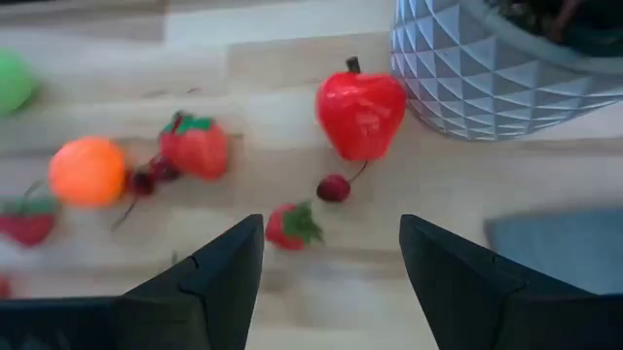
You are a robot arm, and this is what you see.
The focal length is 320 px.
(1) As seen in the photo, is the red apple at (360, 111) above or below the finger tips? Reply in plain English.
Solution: The red apple at (360, 111) appears above the finger tips in the photo.
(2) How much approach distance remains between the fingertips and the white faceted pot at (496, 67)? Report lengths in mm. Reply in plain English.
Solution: Projected onto the approach axis, the distance from the fingertips to the white faceted pot at (496, 67) comes to 33 mm.
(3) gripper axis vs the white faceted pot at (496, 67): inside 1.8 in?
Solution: Nope.
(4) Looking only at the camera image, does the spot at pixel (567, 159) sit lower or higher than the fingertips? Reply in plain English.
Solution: The spot at pixel (567, 159) is higher in the camera image.
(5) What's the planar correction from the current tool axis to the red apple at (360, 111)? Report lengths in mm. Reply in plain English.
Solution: To line the gripper up with the red apple at (360, 111) in its own frame, it should move 19 mm right and 24 mm up.
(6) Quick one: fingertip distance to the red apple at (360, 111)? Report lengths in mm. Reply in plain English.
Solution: The red apple at (360, 111) is located 98 mm from the end effector's fingertips.
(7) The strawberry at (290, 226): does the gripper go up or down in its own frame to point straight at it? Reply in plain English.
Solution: In the end effector's frame, the vertical direction toward the strawberry at (290, 226) is down.
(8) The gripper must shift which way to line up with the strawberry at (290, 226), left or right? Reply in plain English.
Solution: The lateral correction needed for the strawberry at (290, 226) is to the left.
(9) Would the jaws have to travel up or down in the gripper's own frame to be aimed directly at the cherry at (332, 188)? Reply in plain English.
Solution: In the tool frame, the vertical direction toward the cherry at (332, 188) is down.
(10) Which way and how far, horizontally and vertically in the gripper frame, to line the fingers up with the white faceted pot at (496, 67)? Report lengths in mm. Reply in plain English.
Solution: The alignment correction needed for the white faceted pot at (496, 67) in gripper coordinates is 62 mm right and 51 mm up.
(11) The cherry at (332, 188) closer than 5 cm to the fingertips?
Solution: Nope.
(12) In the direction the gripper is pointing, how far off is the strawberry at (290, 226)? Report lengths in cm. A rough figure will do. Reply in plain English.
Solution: Projected onto the approach axis, the distance from the fingertips to the strawberry at (290, 226) comes to 9 cm.
